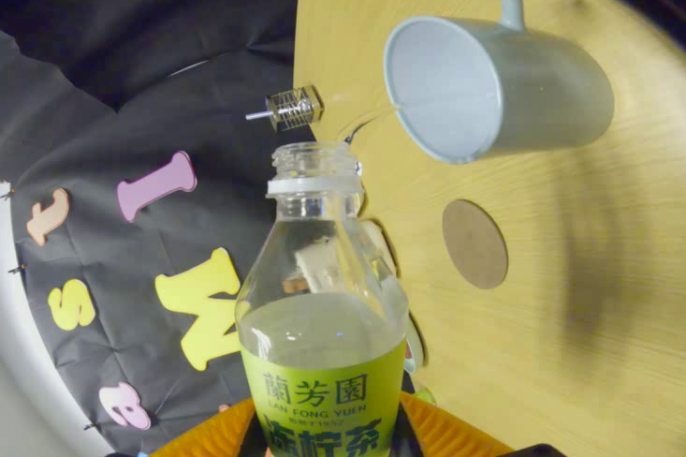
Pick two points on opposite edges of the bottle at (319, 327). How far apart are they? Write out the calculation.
Real span ≈ 5.3 cm
Edge pixels: (237, 327), (405, 327)
Span in the image = 405 - 237 = 168 px
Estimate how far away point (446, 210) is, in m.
0.32
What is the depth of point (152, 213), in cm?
79.8
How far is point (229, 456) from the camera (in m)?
0.08
